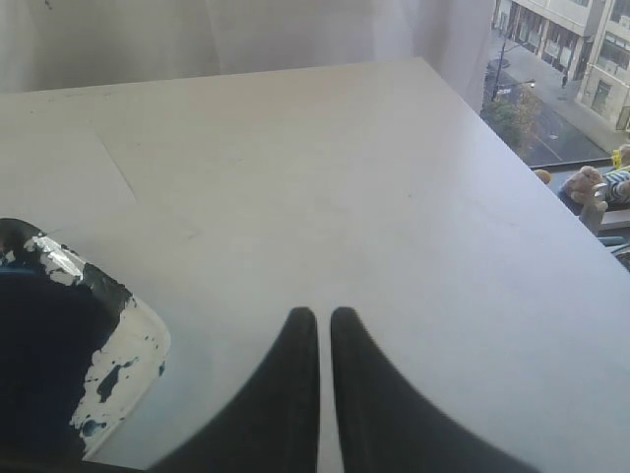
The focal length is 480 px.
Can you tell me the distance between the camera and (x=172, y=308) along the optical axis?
34.4 centimetres

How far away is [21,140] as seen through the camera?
555mm

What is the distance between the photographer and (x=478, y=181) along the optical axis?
0.462 meters

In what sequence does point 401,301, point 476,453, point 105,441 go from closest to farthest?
point 476,453, point 105,441, point 401,301

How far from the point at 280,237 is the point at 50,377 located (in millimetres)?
186

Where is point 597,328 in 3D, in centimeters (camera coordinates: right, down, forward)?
(18.3, 7.3, 31.6)

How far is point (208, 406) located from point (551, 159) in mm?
2060

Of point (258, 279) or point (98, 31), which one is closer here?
point (258, 279)

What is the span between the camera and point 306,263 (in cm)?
37.6

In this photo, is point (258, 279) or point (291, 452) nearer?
point (291, 452)

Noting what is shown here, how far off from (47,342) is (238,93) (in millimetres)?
422

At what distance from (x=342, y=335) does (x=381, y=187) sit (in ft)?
1.193

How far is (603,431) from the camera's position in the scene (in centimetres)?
26.0

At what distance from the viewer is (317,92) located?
0.645m

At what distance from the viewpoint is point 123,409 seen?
0.911 ft

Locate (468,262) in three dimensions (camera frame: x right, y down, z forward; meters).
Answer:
(0.117, 0.036, 0.371)

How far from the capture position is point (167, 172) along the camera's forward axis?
19.26 inches

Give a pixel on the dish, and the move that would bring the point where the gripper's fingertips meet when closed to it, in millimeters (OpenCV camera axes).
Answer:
(108,365), offset (-129, 59, 183)
